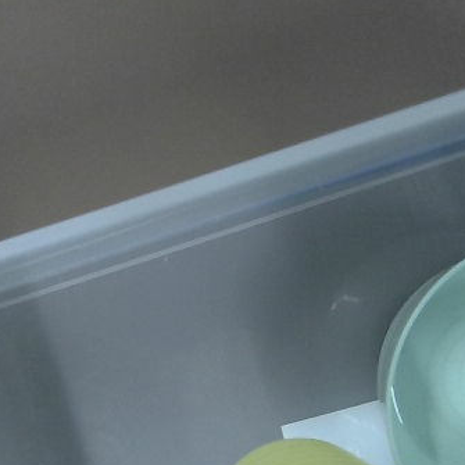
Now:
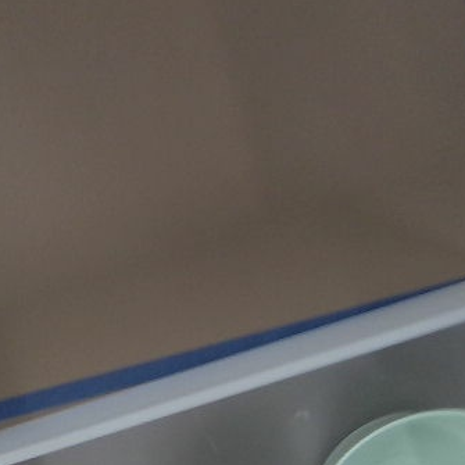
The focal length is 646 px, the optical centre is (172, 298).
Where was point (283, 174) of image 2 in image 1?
out of view
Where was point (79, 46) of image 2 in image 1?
out of view
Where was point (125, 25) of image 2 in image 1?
out of view
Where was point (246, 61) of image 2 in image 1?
out of view
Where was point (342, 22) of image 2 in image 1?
out of view
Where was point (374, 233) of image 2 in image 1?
out of view
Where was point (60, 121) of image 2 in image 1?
out of view
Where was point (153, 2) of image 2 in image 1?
out of view
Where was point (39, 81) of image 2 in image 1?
out of view
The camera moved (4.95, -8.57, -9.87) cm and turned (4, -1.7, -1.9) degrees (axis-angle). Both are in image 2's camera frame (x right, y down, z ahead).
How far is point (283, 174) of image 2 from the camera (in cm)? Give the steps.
Same point in image 1: out of view, so can't triangulate
Estimated depth ≈ 35.5 cm
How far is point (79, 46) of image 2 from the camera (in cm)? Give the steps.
Same point in image 1: out of view, so can't triangulate
Estimated depth ≈ 35.5 cm
